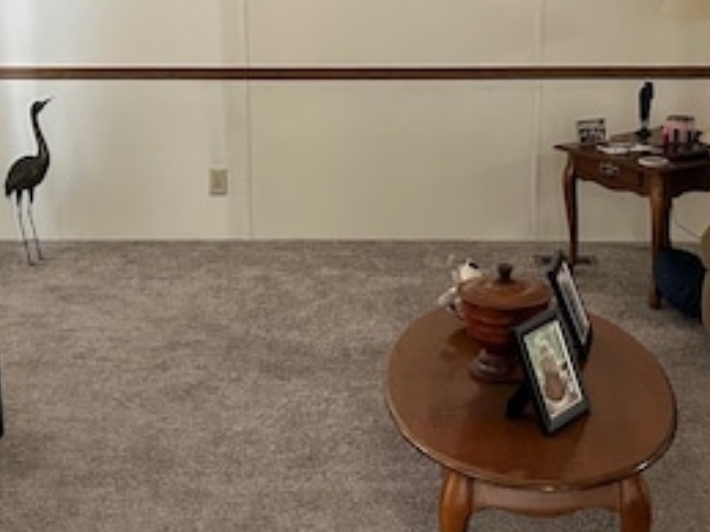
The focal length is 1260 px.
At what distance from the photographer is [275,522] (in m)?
2.99

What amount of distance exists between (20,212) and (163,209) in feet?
1.83

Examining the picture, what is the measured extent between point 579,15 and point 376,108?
0.85 meters

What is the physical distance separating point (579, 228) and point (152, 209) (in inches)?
66.6

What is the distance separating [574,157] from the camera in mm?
4471

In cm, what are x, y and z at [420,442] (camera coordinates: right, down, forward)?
(13, 34, 252)

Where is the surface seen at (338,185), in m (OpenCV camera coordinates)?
(-0.06, -0.32, 4.96)

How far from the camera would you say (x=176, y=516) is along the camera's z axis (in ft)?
9.91

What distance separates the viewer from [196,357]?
12.8 feet

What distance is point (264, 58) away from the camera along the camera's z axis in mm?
4811

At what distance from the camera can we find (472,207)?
4947 mm

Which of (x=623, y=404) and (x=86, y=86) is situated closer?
(x=623, y=404)

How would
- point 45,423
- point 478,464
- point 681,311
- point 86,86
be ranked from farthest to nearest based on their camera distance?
point 86,86, point 681,311, point 45,423, point 478,464

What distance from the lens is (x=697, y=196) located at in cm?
485

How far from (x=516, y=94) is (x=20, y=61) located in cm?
193

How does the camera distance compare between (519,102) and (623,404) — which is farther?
(519,102)

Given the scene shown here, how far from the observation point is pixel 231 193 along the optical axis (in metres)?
4.99

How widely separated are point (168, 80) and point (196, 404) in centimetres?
169

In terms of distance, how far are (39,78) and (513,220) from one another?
1927 millimetres

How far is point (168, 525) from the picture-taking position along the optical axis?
9.81 feet

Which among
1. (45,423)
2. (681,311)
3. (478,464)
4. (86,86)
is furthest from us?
(86,86)

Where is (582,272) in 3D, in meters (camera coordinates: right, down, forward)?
(0.83, 0.02, 4.61)
